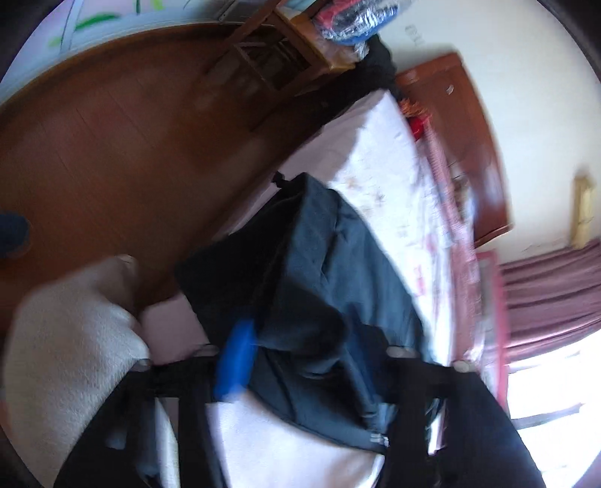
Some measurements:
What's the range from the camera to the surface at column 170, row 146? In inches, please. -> That's 23.4 in.
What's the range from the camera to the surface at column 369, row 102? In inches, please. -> That's 25.5 in.
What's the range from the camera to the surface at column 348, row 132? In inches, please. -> That's 15.2 in.
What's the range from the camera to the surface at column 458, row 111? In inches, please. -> That's 46.2 in.
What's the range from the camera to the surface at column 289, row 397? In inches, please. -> That's 5.2 in.
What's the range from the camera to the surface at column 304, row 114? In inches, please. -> That's 46.8 in.
